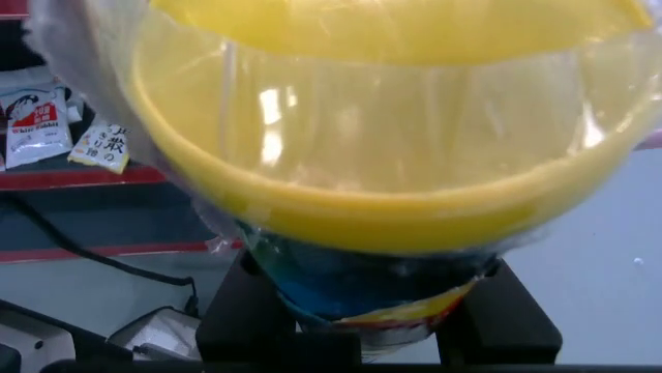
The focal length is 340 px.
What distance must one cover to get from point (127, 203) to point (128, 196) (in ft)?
0.083

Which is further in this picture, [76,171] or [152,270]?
[152,270]

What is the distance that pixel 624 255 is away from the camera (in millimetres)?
1236

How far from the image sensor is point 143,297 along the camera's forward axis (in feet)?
3.565

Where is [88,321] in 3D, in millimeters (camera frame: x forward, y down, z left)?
(1061, 421, 745)

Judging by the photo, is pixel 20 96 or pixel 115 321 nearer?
pixel 20 96

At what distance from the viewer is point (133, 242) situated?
3.537 ft

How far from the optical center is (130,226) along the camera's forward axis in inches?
43.01

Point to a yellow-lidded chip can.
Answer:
[383, 177]

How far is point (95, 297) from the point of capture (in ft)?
3.556

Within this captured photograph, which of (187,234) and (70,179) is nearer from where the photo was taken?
(70,179)

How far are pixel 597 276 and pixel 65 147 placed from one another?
1.648 meters

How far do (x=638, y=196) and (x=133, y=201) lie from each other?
186.6 cm

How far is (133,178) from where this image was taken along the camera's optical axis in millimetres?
735

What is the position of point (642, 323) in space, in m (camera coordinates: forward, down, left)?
(1.149, 0.463, -1.068)

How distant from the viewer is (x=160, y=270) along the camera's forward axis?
1132mm

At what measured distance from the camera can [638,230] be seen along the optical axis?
127.2cm

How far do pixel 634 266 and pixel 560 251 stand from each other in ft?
0.867
